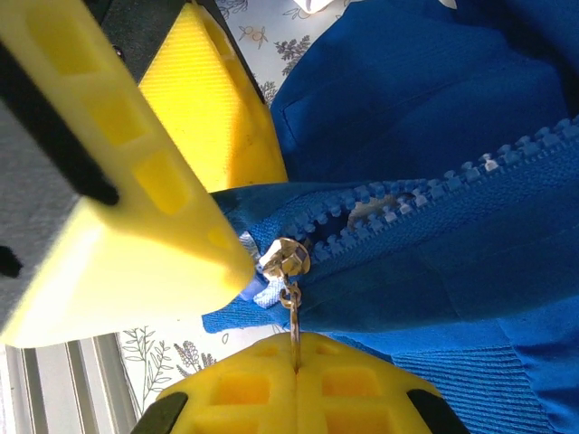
foreground pick, the point at <205, 350> vs the point at <251, 149> ... the point at <251, 149>
the point at <516, 252> depth (from camera) ... 76mm
camera-nearest of the point at <94, 165> and the point at <346, 226> ... the point at <94, 165>
